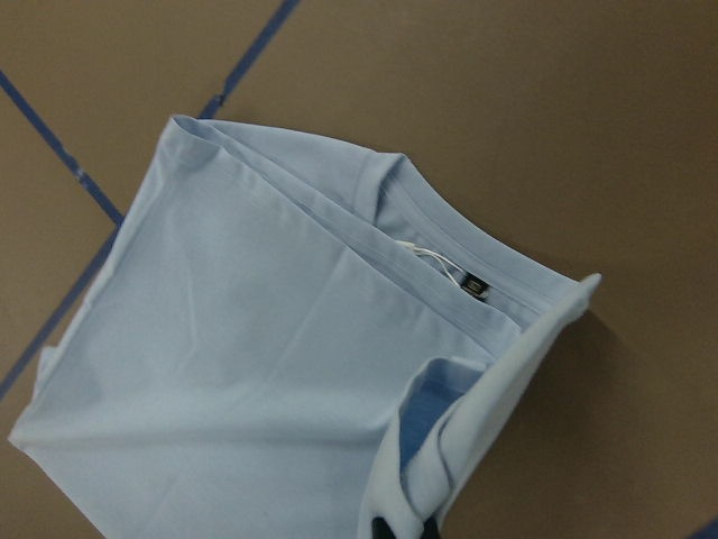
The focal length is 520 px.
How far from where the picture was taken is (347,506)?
1.120ft

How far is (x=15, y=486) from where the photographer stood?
1.480 feet

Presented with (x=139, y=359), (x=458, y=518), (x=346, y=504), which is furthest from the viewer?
(x=139, y=359)

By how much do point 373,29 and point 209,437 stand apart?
11.96 inches

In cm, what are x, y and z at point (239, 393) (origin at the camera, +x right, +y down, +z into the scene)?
(-8.6, 8.9, 36.9)

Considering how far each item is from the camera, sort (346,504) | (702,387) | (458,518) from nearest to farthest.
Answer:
(702,387)
(458,518)
(346,504)

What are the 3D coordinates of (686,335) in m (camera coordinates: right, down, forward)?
(0.173, 0.036, 0.276)

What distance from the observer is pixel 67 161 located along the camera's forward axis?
42.0cm

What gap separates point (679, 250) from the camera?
0.28 meters

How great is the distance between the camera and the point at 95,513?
0.42 m

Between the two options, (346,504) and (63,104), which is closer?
(346,504)

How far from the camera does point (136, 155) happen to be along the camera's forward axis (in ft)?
1.30

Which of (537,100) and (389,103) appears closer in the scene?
(537,100)

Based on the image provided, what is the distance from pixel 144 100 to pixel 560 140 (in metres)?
0.30

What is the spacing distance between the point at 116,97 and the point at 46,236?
0.431 feet

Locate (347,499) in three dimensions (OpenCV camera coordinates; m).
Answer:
(-0.009, 0.152, 0.341)

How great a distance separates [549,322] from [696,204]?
104 mm

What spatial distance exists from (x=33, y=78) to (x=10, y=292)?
0.18m

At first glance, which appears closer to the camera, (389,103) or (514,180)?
(514,180)

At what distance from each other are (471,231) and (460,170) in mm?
38

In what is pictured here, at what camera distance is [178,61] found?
37.9 centimetres

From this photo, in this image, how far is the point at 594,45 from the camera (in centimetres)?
28.7

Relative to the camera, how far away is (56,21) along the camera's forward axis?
419 millimetres
